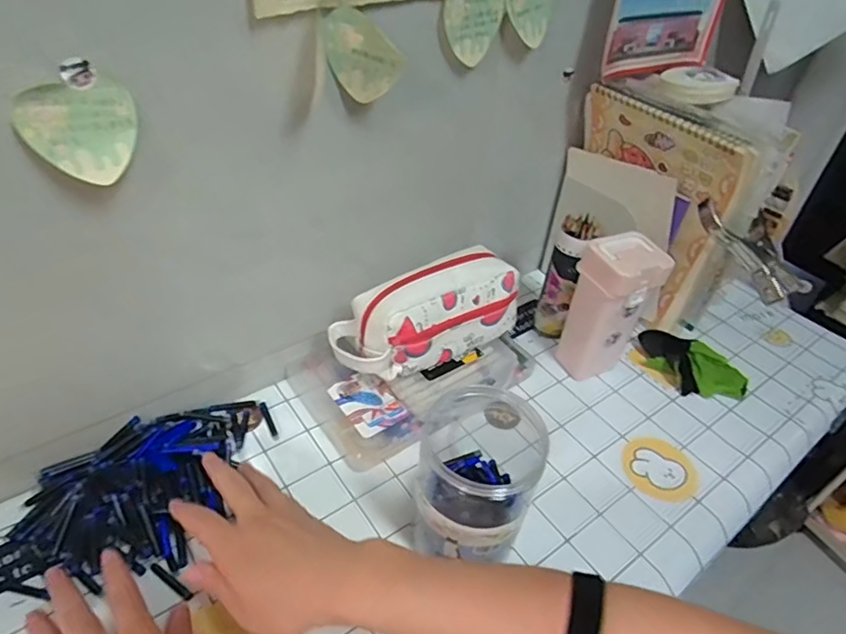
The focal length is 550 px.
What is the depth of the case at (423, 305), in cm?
59.4
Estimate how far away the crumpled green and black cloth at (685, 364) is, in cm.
69.4
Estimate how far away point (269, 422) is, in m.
0.59
